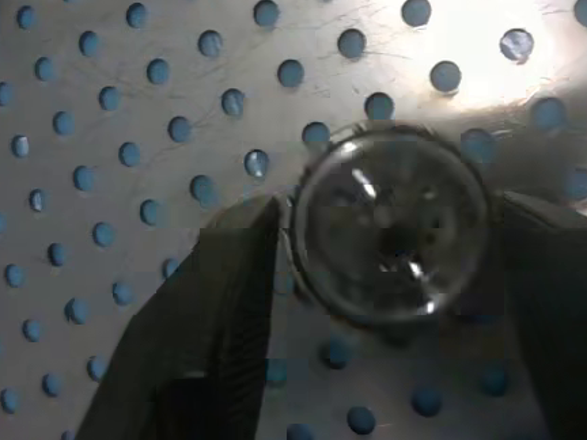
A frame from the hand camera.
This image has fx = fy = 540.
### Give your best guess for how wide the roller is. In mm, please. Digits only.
38

